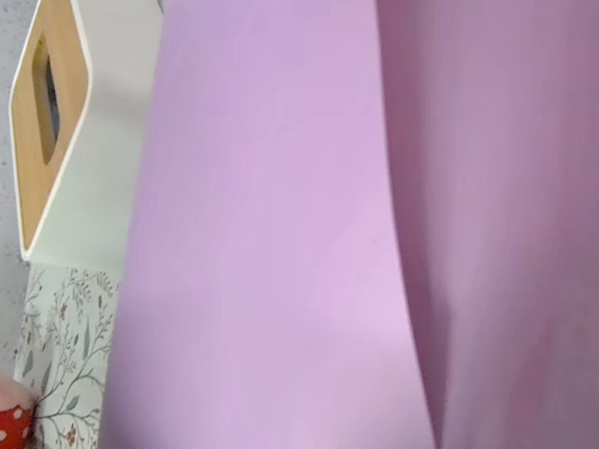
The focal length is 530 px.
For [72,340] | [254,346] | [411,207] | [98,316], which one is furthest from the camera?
[72,340]

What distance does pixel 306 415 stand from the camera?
8.6 cm

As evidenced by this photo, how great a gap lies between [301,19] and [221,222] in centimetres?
4.0

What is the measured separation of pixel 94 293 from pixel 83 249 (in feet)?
0.31

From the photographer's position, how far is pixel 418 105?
77 millimetres

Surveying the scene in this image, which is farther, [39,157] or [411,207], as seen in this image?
[39,157]

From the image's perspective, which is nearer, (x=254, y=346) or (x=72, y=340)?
(x=254, y=346)

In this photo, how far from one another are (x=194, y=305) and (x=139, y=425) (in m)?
0.04

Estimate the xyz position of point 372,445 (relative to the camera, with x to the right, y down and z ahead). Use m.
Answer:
(0.011, 0.031, 0.076)

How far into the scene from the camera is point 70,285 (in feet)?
1.62

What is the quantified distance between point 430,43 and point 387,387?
0.05 metres

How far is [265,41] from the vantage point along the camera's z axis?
107mm

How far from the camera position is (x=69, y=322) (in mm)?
483

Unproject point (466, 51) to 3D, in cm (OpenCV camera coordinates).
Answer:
(2.5, -2.4, 7.8)

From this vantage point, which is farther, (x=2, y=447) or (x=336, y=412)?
(x=2, y=447)

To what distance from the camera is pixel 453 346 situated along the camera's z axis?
0.237 ft

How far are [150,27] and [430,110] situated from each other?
0.35 metres

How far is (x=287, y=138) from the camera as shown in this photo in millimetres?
97

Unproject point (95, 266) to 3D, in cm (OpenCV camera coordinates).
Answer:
(-12.2, 2.8, 37.3)

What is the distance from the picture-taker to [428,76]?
3.05 inches

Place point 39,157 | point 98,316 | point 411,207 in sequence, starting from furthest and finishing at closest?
1. point 98,316
2. point 39,157
3. point 411,207

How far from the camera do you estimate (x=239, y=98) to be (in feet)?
0.37

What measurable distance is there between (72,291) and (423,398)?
461 millimetres
